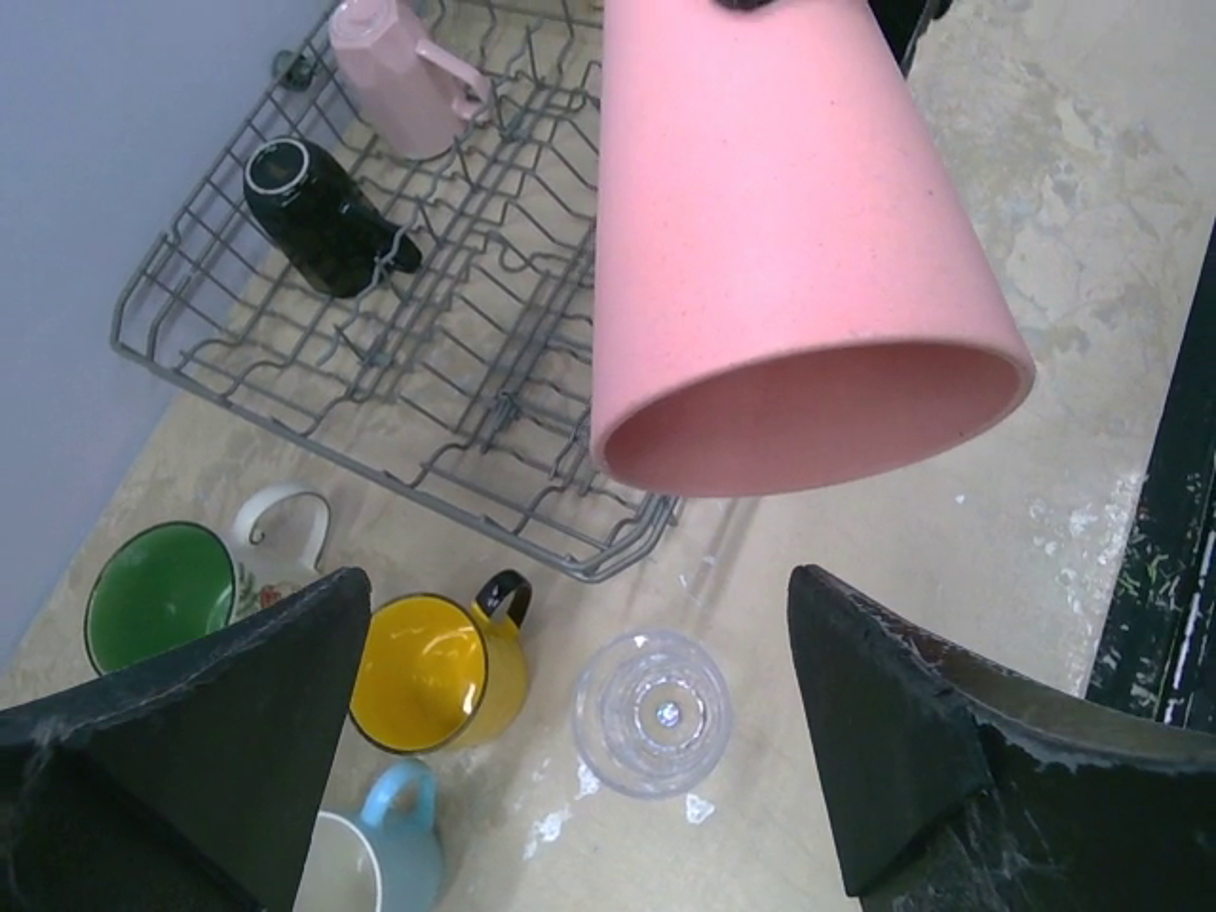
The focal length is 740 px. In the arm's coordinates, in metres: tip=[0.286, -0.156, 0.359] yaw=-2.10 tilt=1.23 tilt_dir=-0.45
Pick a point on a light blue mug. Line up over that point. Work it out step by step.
Light blue mug: pixel (377, 859)
Going straight down, the gripper lands at: (719, 705)
Error right in the image: about -0.167 m
Error up in the image: about -0.079 m
Image right, in the arm's axes = (cos(yaw), sin(yaw)) = (cos(-2.10), sin(-2.10)) = (-0.505, -0.863)
Image up, in the arm's axes = (-sin(yaw), cos(yaw)) = (0.863, -0.505)
Move = error right * image right + error up * image up = -0.167 * (-0.505, -0.863) + (-0.079) * (0.863, -0.505) = (0.016, 0.184) m
Target = tip + move = (0.286, -0.156) + (0.016, 0.184) = (0.302, 0.028) m
Distance to move = sqrt(0.016^2 + 0.184^2) = 0.185 m
Lined up before moving (within 0.02 m)? 0.185 >= 0.02, so no
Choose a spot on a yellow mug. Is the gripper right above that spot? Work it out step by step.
Yellow mug: pixel (441, 683)
Going straight down, the gripper lands at: (719, 705)
Error right in the image: about -0.182 m
Error up in the image: about 0.016 m
Image right, in the arm's axes = (cos(yaw), sin(yaw)) = (cos(-2.10), sin(-2.10)) = (-0.505, -0.863)
Image up, in the arm's axes = (-sin(yaw), cos(yaw)) = (0.863, -0.505)
Move = error right * image right + error up * image up = -0.182 * (-0.505, -0.863) + 0.016 * (0.863, -0.505) = (0.106, 0.149) m
Target = tip + move = (0.286, -0.156) + (0.106, 0.149) = (0.392, -0.007) m
Distance to move = sqrt(0.106^2 + 0.149^2) = 0.183 m
Lined up (within 0.02 m)? 0.183 >= 0.02, so no
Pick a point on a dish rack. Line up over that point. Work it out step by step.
Dish rack: pixel (441, 384)
Going straight down, the gripper lands at: (719, 705)
Error right in the image: about -0.199 m
Error up in the image: about 0.238 m
Image right, in the arm's axes = (cos(yaw), sin(yaw)) = (cos(-2.10), sin(-2.10)) = (-0.505, -0.863)
Image up, in the arm's axes = (-sin(yaw), cos(yaw)) = (0.863, -0.505)
Move = error right * image right + error up * image up = -0.199 * (-0.505, -0.863) + 0.238 * (0.863, -0.505) = (0.306, 0.052) m
Target = tip + move = (0.286, -0.156) + (0.306, 0.052) = (0.592, -0.104) m
Distance to move = sqrt(0.306^2 + 0.052^2) = 0.310 m
Lined up before moving (within 0.02 m)? 0.310 >= 0.02, so no
